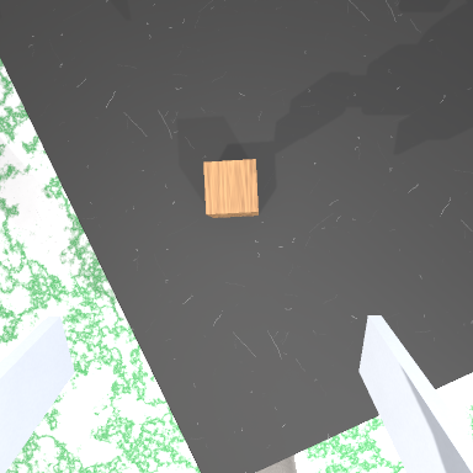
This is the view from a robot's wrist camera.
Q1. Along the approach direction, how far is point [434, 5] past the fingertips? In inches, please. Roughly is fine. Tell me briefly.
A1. Roughly 11 inches ahead of the tips.

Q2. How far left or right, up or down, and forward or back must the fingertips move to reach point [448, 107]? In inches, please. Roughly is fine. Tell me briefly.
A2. To get to point [448, 107]: 9 inches right, 3 inches up and 10 inches forward.

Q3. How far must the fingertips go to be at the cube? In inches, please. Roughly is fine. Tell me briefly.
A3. I estimate 7 inches.

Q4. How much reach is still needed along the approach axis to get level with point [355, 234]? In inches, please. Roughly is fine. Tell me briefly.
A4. Estimated 8 inches.

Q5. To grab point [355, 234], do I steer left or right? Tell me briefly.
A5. Easy: right.

